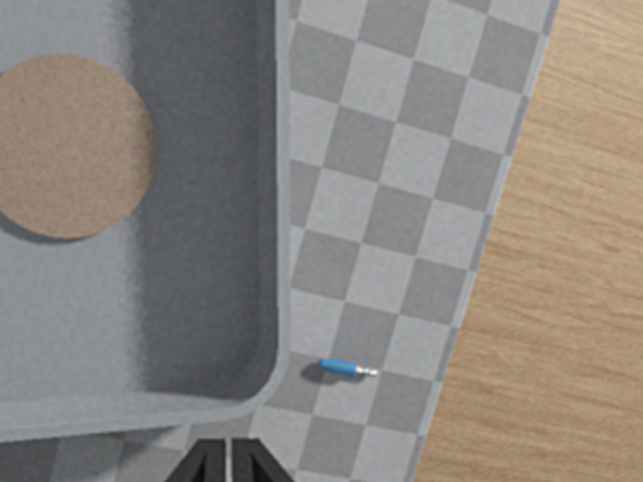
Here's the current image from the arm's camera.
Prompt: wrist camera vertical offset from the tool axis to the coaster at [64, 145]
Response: up: 33 mm

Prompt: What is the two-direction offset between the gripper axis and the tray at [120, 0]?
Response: left: 50 mm / up: 100 mm

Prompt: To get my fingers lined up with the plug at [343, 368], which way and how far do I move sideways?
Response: right: 65 mm

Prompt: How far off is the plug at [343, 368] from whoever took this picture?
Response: ~433 mm

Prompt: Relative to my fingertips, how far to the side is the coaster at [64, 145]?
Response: left: 79 mm

